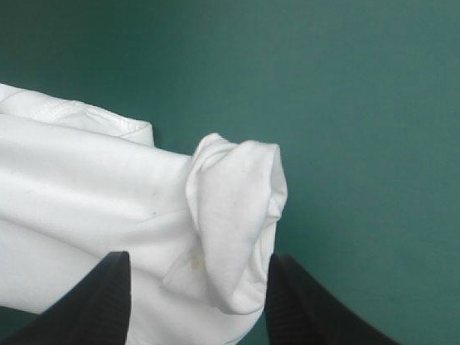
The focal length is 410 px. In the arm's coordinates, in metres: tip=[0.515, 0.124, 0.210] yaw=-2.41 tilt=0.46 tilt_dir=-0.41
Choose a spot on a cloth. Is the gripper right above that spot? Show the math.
Cloth: pixel (46, 184)
Going straight down, the gripper lands at: (221, 256)
Gap right in the image ≈ -0.102 m
Gap up in the image ≈ 0.030 m
Image right, in the arm's axes = (cos(yaw), sin(yaw)) = (cos(-2.41), sin(-2.41)) = (-0.744, -0.668)
Image up, in the arm's axes = (-sin(yaw), cos(yaw)) = (0.668, -0.744)
Move = gap right × image right + gap up × image up = -0.102 × (-0.744, -0.668) + 0.030 × (0.668, -0.744) = (0.096, 0.046) m
Target = tip + move = (0.515, 0.124) + (0.096, 0.046) = (0.611, 0.170) m
Length of the move = √(0.096² + 0.046²) = 0.106 m
Lined up (within 0.02 m)? 0.106 ≥ 0.02, so no
